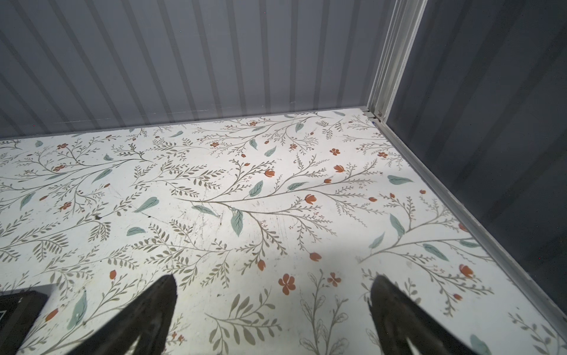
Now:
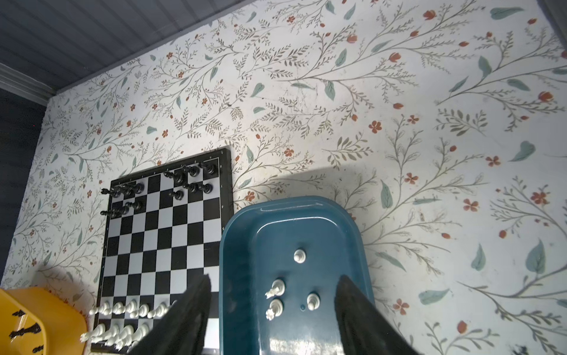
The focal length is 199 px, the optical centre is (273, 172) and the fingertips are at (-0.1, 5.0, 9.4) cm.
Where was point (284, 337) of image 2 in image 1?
out of view
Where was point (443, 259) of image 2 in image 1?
out of view
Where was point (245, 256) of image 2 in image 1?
out of view
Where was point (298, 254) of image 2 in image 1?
out of view
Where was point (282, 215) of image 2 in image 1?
out of view
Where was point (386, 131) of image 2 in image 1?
[301, 294]
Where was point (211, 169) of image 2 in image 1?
out of view
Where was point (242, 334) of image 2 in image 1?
out of view
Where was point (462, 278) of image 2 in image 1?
out of view
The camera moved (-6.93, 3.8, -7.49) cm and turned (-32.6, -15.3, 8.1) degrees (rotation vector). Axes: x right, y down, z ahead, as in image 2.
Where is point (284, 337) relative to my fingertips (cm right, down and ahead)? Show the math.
Match in image 1: out of view, so can't triangulate
Depth ≈ 25.3 cm
Right of the camera ≈ 1.4 cm
Down from the camera ≈ 19.7 cm
Offset = (right, down, depth) - fingertips = (1.4, 19.7, 25.3) - (-0.1, 5.0, 9.4) = (1.5, 14.7, 15.9) cm
Would the fingertips close on that exact spot? no
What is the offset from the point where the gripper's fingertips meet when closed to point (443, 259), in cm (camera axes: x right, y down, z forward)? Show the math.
Match in image 1: out of view, so can't triangulate
Depth ≈ 22.1 cm
Right of the camera ≈ 19.0 cm
Down from the camera ≈ 9.0 cm
Offset = (right, down, depth) - fingertips = (19.0, 9.0, 22.1) - (-0.1, 5.0, 9.4) = (19.1, 4.0, 12.7) cm
Would the fingertips close on that exact spot? no
